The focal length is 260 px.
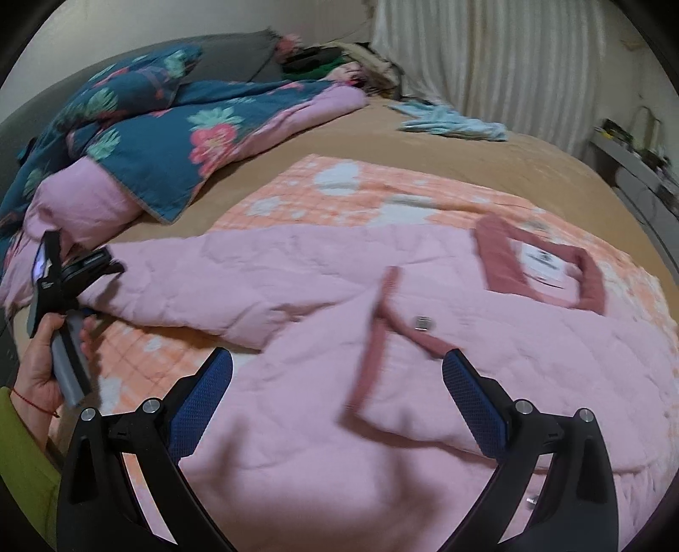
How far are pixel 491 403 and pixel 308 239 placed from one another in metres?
0.273

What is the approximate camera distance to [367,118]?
3.031 ft

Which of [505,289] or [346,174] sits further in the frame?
[346,174]

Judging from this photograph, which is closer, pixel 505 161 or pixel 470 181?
pixel 470 181

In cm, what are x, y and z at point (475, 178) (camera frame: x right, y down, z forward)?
(31.8, -23.3, 51.2)

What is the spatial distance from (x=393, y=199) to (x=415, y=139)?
435 mm

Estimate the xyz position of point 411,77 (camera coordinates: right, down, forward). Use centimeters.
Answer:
(67.9, -186.2, 181.6)

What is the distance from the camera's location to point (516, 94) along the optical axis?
1.469 metres

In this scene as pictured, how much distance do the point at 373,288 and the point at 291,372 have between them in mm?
115

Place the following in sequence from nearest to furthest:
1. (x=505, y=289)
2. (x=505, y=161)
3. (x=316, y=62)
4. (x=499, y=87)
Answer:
1. (x=505, y=289)
2. (x=505, y=161)
3. (x=316, y=62)
4. (x=499, y=87)

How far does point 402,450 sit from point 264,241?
269 millimetres

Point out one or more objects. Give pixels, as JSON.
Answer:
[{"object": "curtain", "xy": [488, 64]}]

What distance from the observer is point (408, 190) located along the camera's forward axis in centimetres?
45.4

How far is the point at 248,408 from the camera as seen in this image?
0.555ft

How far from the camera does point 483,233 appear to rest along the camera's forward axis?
0.307 metres

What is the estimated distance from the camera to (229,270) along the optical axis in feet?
0.903

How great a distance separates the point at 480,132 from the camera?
2.478ft

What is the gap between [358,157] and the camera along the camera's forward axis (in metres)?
0.589
